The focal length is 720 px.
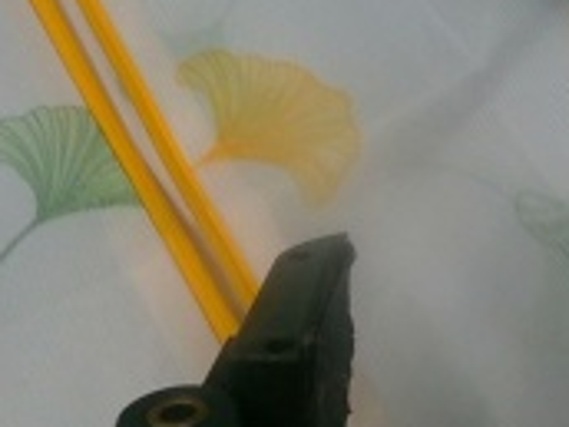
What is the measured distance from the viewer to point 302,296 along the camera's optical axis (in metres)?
0.09

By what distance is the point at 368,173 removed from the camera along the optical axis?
0.17 metres

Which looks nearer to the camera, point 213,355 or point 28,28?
point 213,355

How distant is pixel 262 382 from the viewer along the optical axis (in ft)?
0.24

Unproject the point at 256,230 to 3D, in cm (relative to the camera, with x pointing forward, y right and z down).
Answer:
(16.6, -0.6, 0.4)

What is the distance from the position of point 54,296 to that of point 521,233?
104mm

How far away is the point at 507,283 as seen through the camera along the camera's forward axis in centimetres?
15.2

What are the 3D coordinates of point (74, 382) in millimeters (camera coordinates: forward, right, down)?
(155, -43, 35)

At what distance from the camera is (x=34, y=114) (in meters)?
0.19

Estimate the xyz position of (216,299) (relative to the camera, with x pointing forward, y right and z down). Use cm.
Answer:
(15.9, -1.4, 1.9)

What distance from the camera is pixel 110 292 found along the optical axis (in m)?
0.16

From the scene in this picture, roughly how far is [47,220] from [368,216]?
73mm

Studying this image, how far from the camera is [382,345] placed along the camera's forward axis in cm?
15.0

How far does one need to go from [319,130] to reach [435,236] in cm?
4.0

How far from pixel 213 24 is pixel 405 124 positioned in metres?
0.06

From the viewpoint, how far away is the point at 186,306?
0.16 m

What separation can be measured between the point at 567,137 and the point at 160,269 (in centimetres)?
10.0

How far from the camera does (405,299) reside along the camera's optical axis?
0.15 m

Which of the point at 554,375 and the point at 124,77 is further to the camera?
the point at 124,77
